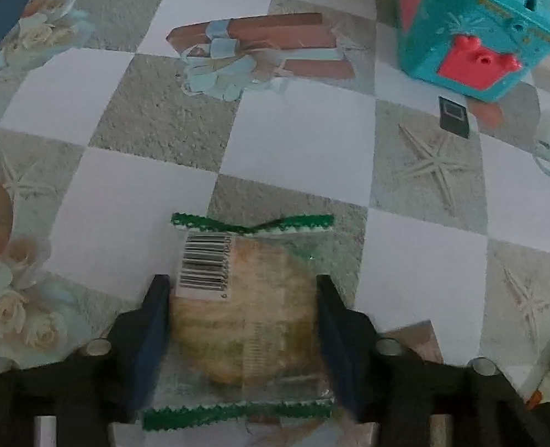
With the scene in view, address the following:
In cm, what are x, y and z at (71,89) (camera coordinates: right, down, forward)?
(-10.7, -7.1, 14.6)

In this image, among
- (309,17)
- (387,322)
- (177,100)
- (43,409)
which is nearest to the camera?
(43,409)

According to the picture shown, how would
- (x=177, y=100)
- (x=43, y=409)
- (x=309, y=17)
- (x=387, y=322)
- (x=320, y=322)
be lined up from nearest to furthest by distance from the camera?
1. (x=43, y=409)
2. (x=320, y=322)
3. (x=387, y=322)
4. (x=177, y=100)
5. (x=309, y=17)

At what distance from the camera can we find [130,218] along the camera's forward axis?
131mm

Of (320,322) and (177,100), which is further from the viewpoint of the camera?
(177,100)

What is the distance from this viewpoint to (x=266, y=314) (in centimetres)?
10.6

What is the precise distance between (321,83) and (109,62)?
4.54 inches

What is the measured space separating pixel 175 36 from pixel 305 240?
0.13 m

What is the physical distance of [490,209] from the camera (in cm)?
14.8

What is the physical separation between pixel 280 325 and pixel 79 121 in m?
0.13

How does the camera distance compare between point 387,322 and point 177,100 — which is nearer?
point 387,322

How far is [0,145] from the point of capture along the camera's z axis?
5.24 inches

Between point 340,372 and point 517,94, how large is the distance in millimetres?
215

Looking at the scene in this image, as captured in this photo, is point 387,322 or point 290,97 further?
point 290,97

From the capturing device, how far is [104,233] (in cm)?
12.8

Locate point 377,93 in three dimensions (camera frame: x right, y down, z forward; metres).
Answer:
(0.054, -0.066, 0.161)

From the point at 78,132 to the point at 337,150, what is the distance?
4.89 inches

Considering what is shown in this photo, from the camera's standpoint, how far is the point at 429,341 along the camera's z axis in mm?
127

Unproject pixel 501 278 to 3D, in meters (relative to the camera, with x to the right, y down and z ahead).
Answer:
(0.111, 0.029, 0.137)

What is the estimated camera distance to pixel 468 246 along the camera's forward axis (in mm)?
141

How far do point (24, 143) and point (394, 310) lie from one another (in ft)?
0.63

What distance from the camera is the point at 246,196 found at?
0.14 meters

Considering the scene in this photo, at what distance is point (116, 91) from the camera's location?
148mm
